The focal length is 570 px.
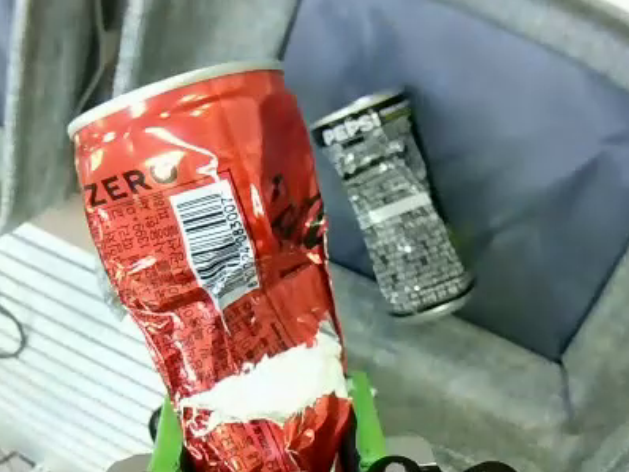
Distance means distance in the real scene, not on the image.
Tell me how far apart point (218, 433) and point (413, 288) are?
7.15 inches

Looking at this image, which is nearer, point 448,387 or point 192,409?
point 192,409

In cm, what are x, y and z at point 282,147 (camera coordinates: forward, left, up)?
(11.1, 0.6, 1.7)

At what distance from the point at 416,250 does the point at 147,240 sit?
19.1cm

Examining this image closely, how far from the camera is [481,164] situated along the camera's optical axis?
29.5 cm

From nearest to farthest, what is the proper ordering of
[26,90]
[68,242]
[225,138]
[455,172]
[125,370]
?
[225,138]
[26,90]
[455,172]
[68,242]
[125,370]

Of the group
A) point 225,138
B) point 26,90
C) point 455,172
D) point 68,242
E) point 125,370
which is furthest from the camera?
point 125,370

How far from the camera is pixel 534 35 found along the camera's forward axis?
0.864 ft

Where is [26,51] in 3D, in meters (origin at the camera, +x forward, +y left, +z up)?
(0.244, 0.135, 0.092)

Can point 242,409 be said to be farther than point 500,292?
No

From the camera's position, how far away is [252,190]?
0.105 metres

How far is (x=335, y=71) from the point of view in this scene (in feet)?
0.972

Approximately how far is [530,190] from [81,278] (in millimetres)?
465

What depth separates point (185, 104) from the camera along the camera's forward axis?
0.102 metres

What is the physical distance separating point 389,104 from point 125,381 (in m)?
0.495

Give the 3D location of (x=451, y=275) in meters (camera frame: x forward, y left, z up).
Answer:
(0.278, -0.067, -0.019)

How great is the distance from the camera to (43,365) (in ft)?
2.138

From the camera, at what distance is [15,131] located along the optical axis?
0.261 meters

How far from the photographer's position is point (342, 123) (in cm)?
25.7

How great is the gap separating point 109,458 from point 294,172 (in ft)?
2.305

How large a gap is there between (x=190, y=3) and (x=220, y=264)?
0.190 m

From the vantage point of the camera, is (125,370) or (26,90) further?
(125,370)

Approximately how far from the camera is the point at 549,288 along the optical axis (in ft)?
1.011
